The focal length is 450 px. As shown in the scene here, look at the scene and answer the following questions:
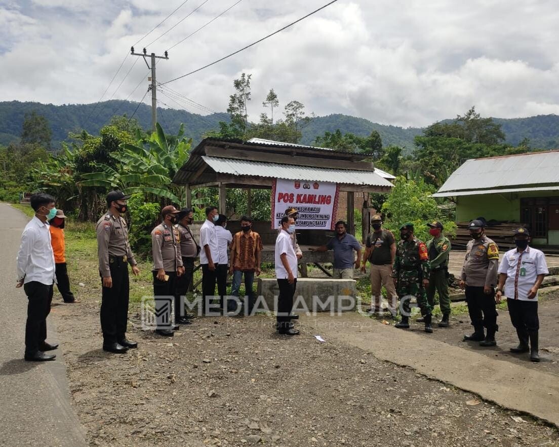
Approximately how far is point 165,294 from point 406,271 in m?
3.65

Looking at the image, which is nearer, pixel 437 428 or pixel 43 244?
pixel 437 428

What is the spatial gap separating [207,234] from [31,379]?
11.7 ft

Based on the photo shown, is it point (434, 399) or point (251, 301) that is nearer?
point (434, 399)

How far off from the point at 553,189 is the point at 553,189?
140 mm

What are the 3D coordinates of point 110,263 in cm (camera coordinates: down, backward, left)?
(46, -521, 194)

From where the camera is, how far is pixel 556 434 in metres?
3.65

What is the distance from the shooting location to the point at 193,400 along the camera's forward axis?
4082 mm

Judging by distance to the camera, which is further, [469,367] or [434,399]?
[469,367]

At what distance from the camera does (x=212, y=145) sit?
28.2 feet

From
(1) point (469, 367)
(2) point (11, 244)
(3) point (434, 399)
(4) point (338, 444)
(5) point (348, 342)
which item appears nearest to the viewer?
(4) point (338, 444)

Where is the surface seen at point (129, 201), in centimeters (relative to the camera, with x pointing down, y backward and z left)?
(-69, -1467, 485)

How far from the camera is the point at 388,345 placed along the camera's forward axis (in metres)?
6.05

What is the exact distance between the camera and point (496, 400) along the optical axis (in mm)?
4227

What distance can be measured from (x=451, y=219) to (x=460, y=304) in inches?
664

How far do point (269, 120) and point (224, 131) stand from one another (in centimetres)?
954

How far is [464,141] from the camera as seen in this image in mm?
47344

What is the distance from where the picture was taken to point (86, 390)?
4.20m

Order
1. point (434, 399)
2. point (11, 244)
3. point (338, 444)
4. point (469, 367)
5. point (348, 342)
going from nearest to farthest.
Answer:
point (338, 444), point (434, 399), point (469, 367), point (348, 342), point (11, 244)

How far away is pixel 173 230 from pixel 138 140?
35.6ft

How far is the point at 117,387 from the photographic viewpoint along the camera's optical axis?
14.0ft

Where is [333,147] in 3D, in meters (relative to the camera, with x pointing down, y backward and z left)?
(-7.33, -44.03, -5.22)

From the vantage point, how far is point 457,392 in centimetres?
447
